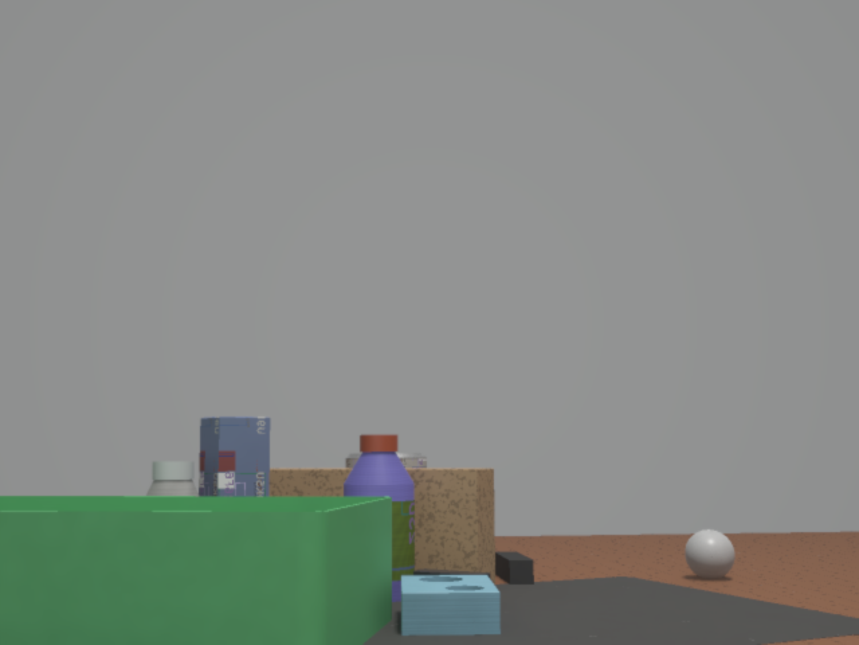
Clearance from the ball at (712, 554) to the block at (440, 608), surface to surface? About 25 cm.
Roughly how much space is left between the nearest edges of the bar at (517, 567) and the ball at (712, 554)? About 14 cm.
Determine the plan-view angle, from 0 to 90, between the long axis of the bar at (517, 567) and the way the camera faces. About 6 deg.
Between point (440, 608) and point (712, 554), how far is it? About 34 cm.
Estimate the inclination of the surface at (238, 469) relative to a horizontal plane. About 90 deg.
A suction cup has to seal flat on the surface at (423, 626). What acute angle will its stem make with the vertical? About 90 deg.
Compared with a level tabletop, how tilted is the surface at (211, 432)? About 90 deg.
